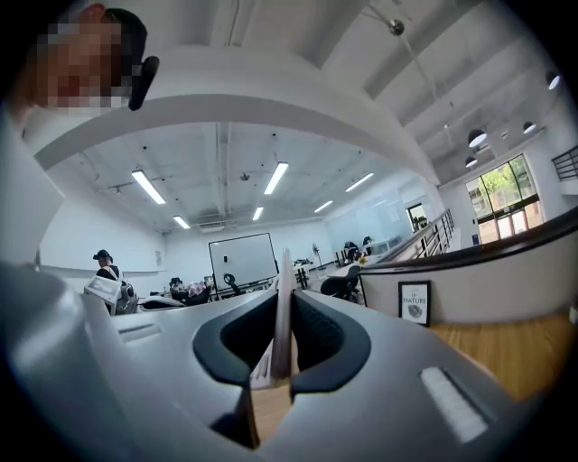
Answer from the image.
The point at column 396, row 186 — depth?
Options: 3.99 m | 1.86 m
3.99 m
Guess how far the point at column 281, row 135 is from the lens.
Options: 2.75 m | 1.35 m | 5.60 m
2.75 m
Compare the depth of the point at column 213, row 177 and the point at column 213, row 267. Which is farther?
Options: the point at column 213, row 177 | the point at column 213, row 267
the point at column 213, row 177
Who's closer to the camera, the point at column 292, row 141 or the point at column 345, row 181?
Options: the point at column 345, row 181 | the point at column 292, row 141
the point at column 292, row 141
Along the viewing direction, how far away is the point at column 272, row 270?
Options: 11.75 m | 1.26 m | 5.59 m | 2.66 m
2.66 m
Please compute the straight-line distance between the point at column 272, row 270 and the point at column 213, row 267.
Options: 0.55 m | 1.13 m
1.13 m
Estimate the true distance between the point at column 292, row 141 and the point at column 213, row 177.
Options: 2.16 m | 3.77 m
2.16 m
